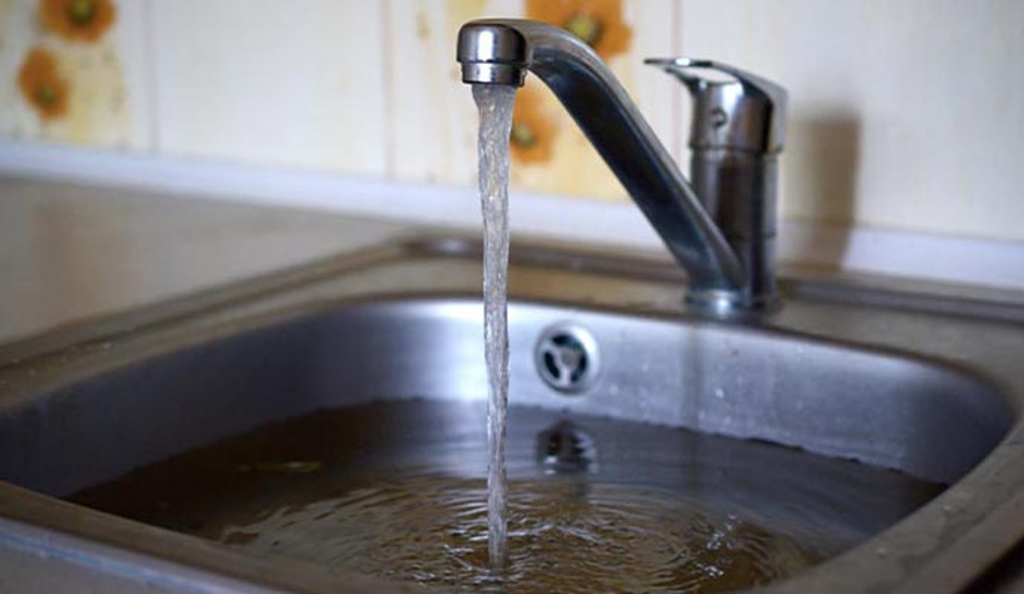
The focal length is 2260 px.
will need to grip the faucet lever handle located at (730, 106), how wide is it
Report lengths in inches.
1.6 inches.
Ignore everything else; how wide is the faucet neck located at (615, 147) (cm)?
2.5 centimeters.
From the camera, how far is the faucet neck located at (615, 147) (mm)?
1028 millimeters.
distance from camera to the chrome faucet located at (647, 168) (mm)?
1031 millimeters.
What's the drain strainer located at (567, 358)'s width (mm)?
32 millimeters.
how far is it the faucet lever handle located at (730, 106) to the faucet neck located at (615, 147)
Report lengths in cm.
7.6 centimeters.
